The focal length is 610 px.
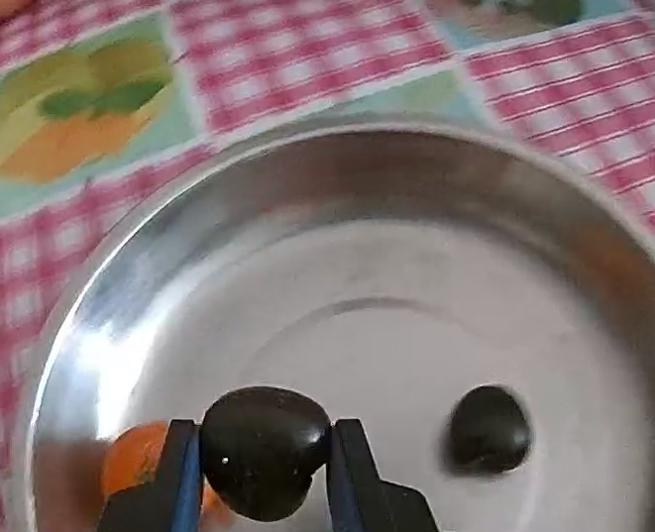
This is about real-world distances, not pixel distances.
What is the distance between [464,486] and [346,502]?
107 mm

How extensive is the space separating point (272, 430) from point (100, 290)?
120 millimetres

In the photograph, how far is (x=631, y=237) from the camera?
0.639 feet

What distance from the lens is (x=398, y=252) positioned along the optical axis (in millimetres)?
234

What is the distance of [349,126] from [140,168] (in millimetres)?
104

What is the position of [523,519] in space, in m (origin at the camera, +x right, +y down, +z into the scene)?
(0.067, 0.084, 0.184)

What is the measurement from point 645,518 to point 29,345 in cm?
24.6

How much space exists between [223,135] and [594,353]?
0.184m

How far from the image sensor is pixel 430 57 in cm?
28.5

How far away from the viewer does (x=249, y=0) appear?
32.5 centimetres

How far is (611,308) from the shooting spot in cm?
20.3

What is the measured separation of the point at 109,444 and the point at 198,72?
189 millimetres

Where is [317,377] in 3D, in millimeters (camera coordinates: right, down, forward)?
(-3, 40, 216)

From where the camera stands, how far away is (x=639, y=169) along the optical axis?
0.244 metres

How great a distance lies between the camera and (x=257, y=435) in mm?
113

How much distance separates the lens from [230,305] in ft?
0.753

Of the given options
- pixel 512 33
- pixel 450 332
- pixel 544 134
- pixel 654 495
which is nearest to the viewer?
pixel 654 495

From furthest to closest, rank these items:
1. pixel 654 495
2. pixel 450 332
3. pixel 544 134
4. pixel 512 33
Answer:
pixel 512 33 → pixel 544 134 → pixel 450 332 → pixel 654 495

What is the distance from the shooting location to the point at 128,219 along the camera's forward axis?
0.216 m

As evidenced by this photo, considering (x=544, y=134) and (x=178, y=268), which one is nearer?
(x=178, y=268)

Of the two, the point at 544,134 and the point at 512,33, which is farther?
the point at 512,33

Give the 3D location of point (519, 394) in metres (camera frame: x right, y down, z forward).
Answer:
(0.069, 0.045, 0.205)

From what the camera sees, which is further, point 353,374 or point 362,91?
point 362,91
